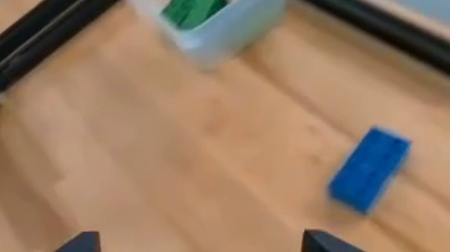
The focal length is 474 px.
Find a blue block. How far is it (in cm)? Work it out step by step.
Location: (370, 168)
Edge pixels: (345, 204), (393, 132)
Apparent size = √((393 - 345)² + (204 - 132)²) = 87 px
Actual size ≈ 6.8 cm
Depth = focal length · actual size / apparent size = 474 · 6.8 / 87 = 37.0 cm
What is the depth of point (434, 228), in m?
0.341
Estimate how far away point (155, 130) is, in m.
0.473
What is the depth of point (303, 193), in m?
0.388
